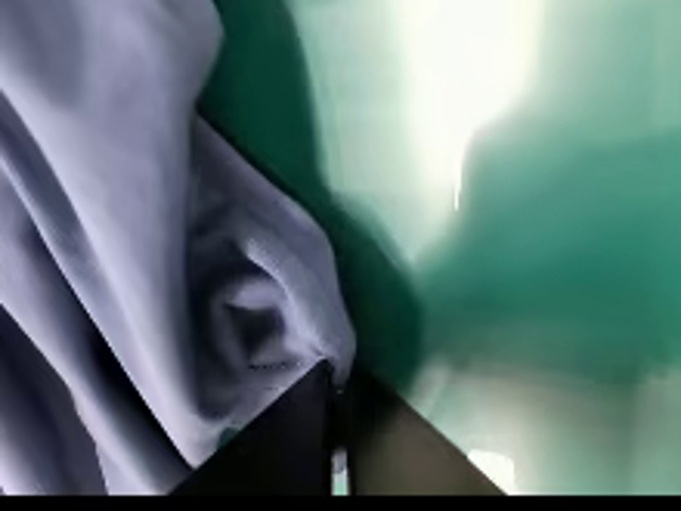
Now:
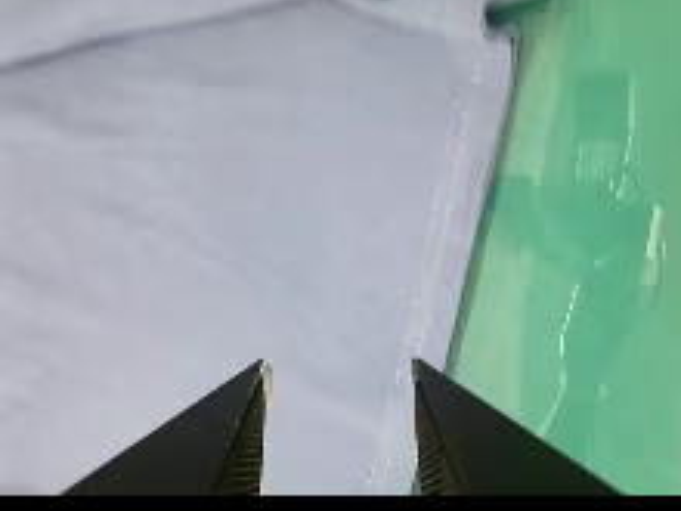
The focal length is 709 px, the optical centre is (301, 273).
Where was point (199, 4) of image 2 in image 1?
out of view
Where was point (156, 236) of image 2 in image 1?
out of view
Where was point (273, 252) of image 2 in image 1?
out of view
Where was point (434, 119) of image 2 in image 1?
out of view
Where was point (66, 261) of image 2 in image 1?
out of view
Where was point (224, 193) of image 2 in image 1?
out of view
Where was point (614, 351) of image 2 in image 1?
out of view
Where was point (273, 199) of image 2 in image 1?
out of view
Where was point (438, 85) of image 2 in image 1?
out of view
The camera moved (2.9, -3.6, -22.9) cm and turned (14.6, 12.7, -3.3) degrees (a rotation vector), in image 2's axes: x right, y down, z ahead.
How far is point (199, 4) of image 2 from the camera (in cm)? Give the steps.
Same point in image 1: out of view, so can't triangulate
Estimated depth: about 33.1 cm
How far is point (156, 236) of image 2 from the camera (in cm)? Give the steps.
Same point in image 1: out of view, so can't triangulate
Estimated depth: about 36.6 cm
